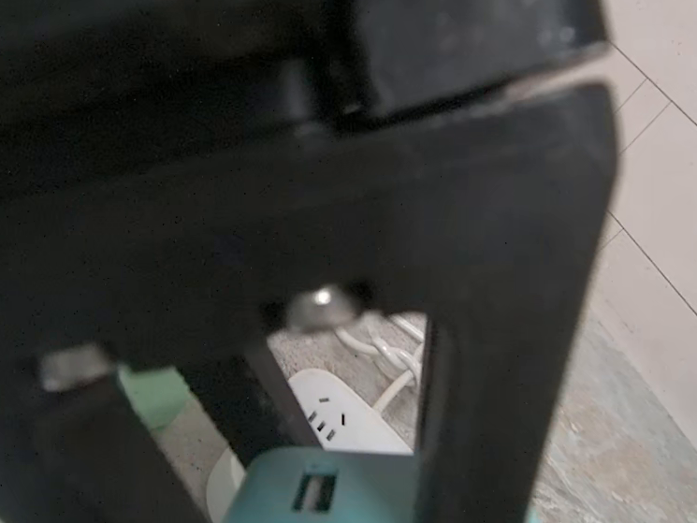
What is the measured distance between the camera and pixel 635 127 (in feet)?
2.244

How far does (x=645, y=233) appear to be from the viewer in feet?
2.221

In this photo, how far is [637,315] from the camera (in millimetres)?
684

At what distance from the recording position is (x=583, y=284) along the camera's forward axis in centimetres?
5.0

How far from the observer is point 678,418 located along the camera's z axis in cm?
65.5

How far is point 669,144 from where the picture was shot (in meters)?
0.657
